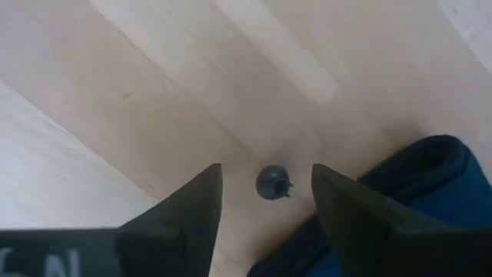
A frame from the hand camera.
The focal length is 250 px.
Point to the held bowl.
can't see any held bowl
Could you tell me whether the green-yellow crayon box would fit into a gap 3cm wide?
not found
Locate the small dark berry and estimate the distance from the camera (cm).
<272, 183>, 10cm
